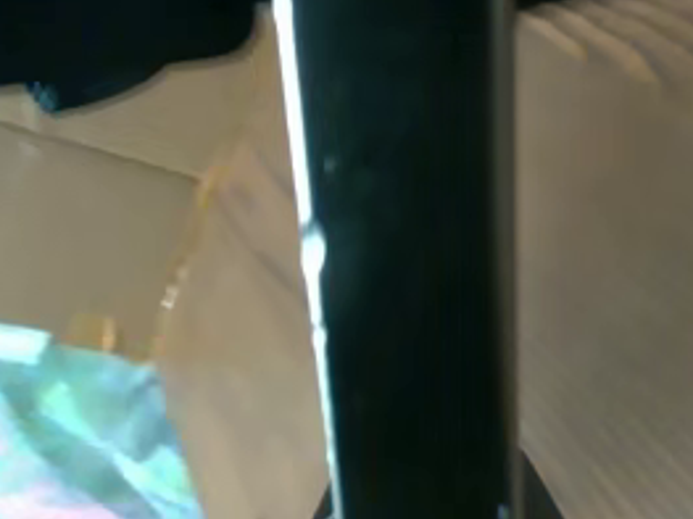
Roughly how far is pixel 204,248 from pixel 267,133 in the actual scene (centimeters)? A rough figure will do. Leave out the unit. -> 15
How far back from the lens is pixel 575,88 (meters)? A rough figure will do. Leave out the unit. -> 0.43
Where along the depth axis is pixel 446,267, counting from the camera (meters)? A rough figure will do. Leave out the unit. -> 0.05
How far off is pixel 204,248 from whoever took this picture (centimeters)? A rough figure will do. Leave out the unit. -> 86
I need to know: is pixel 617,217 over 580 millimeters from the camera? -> Nope.
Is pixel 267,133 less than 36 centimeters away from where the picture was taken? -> Nope.
